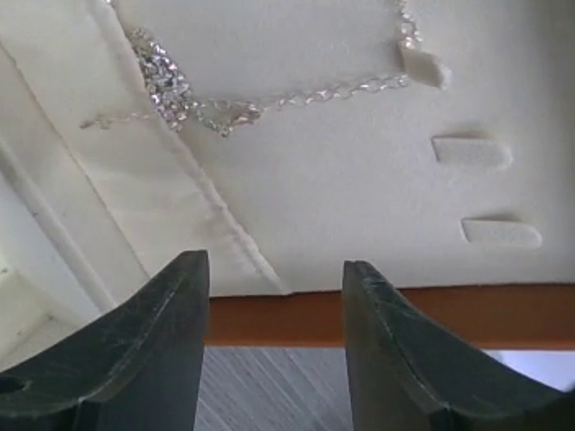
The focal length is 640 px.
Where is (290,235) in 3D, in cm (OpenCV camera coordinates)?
(0.1, 0.6, 19.1)

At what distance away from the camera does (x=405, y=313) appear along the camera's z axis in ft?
0.343

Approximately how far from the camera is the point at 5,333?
0.825 feet

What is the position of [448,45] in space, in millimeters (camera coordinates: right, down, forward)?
(35, -37, 137)

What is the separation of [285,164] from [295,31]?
0.129ft

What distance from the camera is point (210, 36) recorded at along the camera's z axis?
0.160 meters

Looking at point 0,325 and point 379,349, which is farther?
point 0,325

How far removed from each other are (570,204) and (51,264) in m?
0.158

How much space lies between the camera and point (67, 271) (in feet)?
0.677

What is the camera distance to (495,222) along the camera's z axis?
16.0 cm

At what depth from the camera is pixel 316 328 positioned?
0.646 ft

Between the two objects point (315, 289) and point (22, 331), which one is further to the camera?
point (22, 331)

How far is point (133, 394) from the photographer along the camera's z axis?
78 mm

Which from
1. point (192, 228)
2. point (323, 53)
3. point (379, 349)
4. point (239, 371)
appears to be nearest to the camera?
point (379, 349)

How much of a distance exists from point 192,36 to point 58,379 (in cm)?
10.7

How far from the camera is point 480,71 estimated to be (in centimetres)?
13.7

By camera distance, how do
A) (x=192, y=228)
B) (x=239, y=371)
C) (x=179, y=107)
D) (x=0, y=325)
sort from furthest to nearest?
(x=239, y=371) > (x=0, y=325) > (x=192, y=228) > (x=179, y=107)

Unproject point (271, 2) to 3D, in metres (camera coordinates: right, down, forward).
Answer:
(-0.004, -0.050, 0.148)

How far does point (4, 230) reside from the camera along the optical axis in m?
0.223

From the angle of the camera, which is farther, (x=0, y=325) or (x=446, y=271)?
(x=0, y=325)

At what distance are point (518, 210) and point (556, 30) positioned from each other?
4.8 centimetres

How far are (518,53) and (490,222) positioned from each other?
1.85 inches

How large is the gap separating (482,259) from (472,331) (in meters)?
0.020
